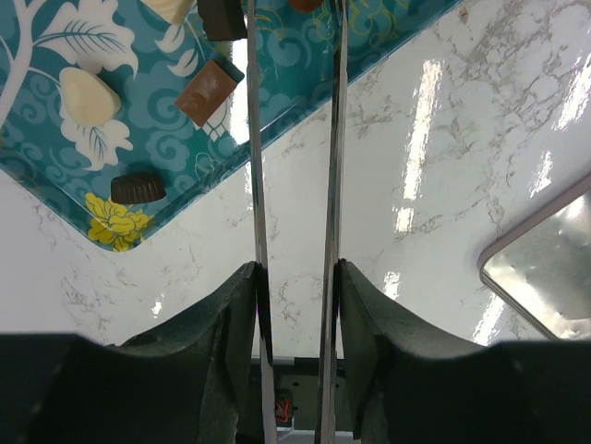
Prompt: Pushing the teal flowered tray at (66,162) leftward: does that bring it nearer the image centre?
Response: No.

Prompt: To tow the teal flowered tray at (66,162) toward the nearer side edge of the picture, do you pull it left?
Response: Yes.

